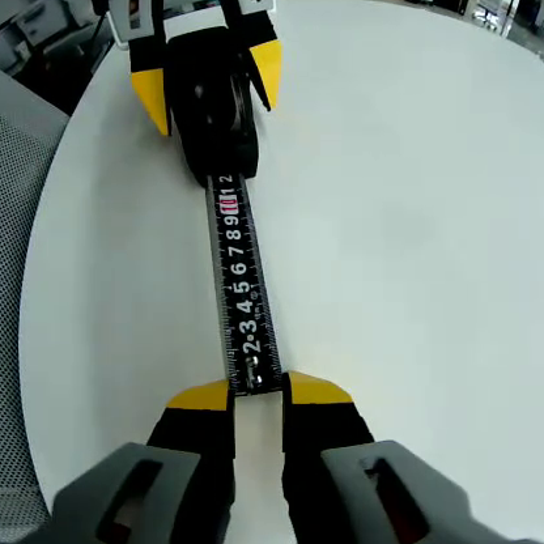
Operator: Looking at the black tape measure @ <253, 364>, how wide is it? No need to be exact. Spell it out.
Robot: two centimetres
